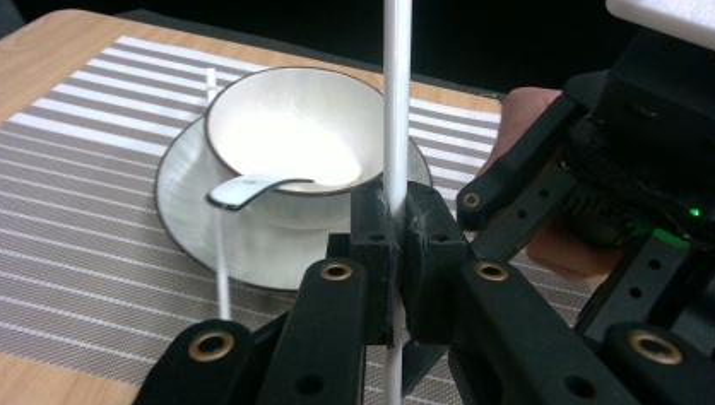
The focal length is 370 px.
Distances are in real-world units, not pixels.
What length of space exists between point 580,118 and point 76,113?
1.174ft

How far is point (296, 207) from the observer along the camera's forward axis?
0.190 meters

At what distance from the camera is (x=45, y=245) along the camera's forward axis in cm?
22.7

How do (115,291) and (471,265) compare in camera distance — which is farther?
(115,291)

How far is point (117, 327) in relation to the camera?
20.2 cm

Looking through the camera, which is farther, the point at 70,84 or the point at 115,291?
the point at 70,84

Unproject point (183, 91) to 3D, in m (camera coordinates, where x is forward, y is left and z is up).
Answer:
(0.338, 0.159, 0.102)

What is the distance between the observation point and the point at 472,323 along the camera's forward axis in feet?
0.218

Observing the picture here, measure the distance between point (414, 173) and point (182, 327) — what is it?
0.580 feet

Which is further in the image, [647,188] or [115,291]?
[115,291]

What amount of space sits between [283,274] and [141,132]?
0.182 meters

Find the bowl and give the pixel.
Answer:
[295,125]

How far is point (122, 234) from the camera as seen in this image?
23.8 centimetres

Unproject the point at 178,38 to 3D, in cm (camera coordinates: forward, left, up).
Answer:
(39.5, 19.1, 17.6)

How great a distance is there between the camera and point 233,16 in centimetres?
130.3

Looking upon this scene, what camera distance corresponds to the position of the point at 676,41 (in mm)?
97

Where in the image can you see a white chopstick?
(397,91)

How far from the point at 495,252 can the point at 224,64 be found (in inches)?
13.54

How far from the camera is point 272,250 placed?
0.234 metres
